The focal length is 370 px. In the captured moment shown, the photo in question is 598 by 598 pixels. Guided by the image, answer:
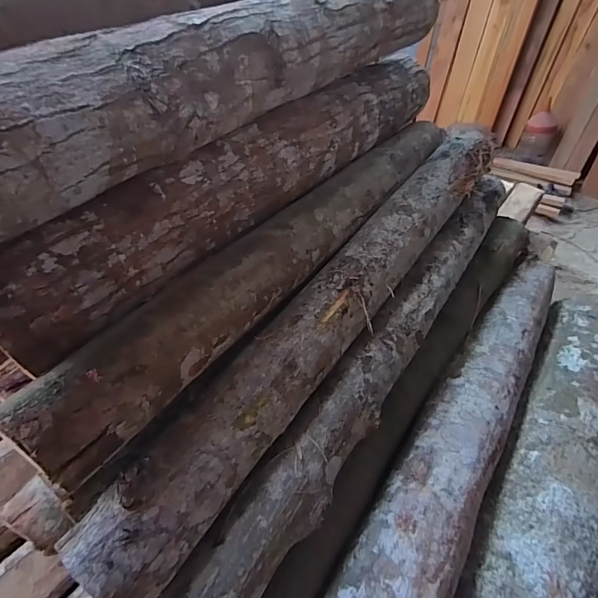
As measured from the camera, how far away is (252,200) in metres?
0.629

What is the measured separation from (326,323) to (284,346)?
79mm

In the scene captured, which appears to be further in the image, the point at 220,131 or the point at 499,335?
the point at 499,335

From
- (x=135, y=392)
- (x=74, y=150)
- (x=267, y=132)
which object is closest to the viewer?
(x=74, y=150)

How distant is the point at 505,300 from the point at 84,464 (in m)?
0.894

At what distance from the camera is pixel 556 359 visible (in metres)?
0.832

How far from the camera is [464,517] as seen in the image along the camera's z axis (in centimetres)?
53.9

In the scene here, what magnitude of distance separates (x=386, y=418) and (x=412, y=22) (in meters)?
0.814

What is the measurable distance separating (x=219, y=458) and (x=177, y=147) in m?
0.387

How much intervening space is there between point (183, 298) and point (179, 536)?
0.280 meters

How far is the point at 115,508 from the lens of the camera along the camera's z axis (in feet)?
1.281

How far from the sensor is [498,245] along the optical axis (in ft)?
3.033

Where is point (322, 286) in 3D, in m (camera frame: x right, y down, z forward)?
(0.038, -0.019, 0.603)

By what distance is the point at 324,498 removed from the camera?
0.488 m

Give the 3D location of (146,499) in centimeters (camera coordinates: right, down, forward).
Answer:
(-16.5, 21.8, 39.1)

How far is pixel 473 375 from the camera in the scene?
73.1 cm

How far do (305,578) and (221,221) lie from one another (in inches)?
20.78

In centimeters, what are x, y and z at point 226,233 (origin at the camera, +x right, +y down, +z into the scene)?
(-11.8, -10.5, 60.4)

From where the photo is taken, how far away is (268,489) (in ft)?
1.533

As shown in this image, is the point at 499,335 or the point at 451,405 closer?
the point at 451,405

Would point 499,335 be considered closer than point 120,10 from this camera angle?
No

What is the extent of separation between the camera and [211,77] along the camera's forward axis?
0.485 meters

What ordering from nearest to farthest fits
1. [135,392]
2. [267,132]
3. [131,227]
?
[135,392] → [131,227] → [267,132]
